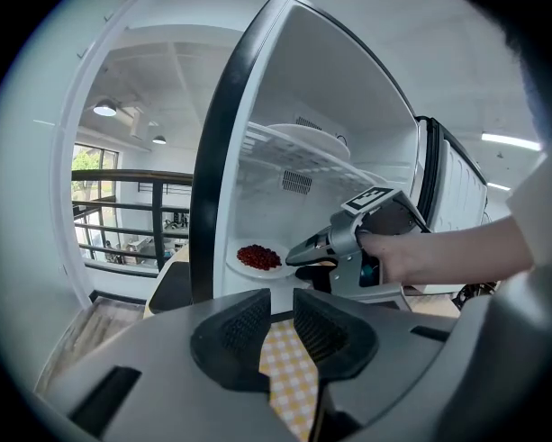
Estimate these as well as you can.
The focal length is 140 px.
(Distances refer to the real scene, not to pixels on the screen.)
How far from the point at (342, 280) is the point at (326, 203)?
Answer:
roughly 12.9 inches
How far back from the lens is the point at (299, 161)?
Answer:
roughly 8.8 inches
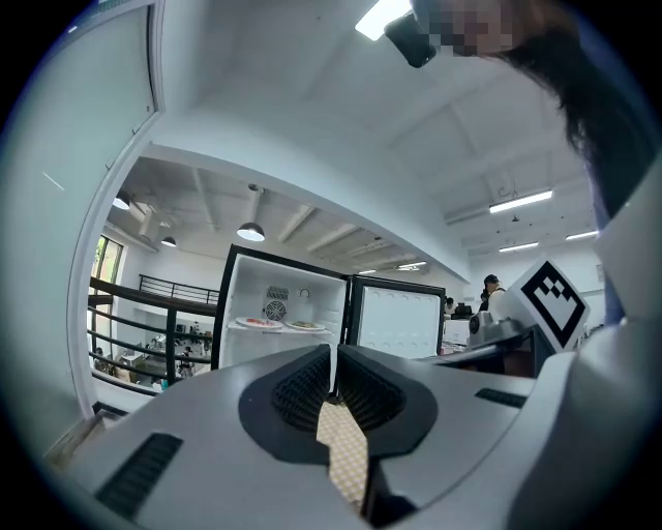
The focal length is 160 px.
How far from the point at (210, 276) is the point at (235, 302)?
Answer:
roughly 210.7 inches
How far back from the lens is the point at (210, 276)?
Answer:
roughly 173.1 inches
